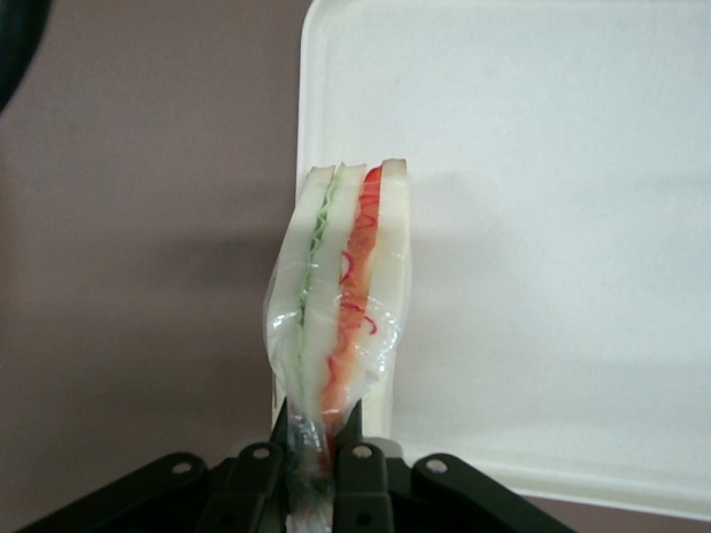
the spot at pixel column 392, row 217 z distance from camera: 172mm
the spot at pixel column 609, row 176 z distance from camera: 221mm
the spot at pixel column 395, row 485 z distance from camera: 109mm
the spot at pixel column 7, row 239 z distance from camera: 276mm
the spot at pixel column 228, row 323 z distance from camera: 266mm
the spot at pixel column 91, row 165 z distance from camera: 259mm
